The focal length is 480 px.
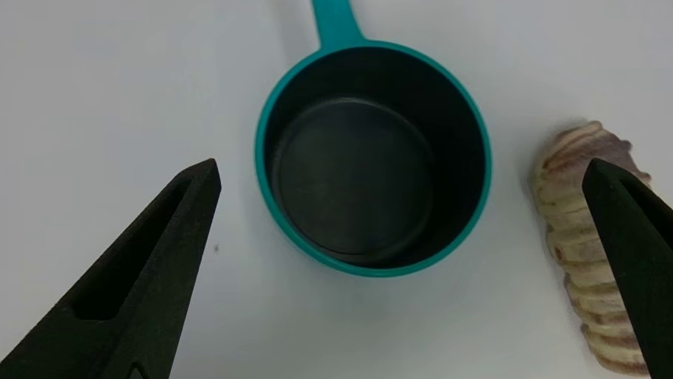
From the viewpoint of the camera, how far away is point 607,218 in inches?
4.14

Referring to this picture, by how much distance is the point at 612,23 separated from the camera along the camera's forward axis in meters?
0.34

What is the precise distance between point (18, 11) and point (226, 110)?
0.13m

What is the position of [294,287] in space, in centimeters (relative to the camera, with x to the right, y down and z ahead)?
(-2.3, 5.5, 26.9)

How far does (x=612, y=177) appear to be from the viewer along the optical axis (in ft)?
0.35

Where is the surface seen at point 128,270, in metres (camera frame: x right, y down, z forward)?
(-0.037, 0.014, 0.087)

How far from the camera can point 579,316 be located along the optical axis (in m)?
0.29

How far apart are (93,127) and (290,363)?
0.17m

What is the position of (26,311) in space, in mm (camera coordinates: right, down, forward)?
(-156, 62, 246)

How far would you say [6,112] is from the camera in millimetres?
263

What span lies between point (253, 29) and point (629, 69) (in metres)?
0.27

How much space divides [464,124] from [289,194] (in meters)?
0.10

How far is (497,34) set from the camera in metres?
0.32

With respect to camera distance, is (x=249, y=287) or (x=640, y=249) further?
(x=249, y=287)

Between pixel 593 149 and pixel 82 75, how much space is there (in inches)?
11.69

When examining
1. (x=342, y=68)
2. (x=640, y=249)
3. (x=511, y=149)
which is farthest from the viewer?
(x=511, y=149)

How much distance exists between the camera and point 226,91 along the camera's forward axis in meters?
0.28

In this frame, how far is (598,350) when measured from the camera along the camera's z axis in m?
0.28

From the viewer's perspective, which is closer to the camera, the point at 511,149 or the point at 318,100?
the point at 318,100

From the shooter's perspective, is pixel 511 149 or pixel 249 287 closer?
pixel 249 287

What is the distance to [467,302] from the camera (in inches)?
11.17

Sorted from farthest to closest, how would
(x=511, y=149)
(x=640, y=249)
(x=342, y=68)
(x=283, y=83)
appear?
(x=511, y=149) → (x=342, y=68) → (x=283, y=83) → (x=640, y=249)

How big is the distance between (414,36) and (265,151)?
14.5cm
